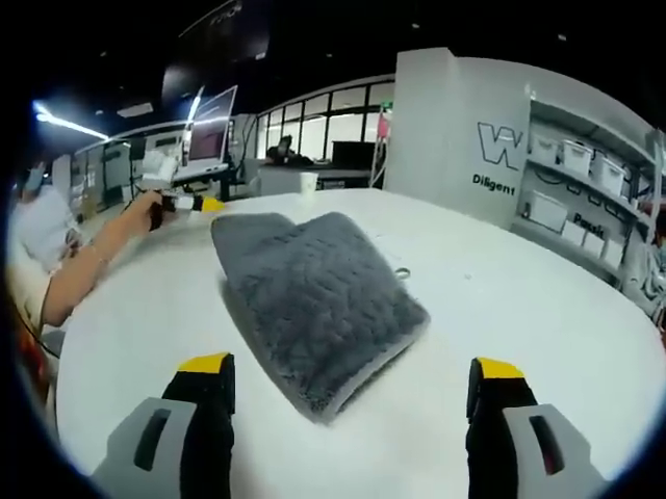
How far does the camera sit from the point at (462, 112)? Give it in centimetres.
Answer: 183.2 cm
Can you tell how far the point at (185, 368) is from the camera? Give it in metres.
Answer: 0.075 m
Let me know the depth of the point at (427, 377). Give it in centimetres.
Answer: 16.3 cm
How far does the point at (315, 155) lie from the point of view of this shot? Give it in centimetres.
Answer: 441.8 cm
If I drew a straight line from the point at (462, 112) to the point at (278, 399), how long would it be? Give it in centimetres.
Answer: 283.8 cm
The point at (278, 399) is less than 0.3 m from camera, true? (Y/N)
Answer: Y
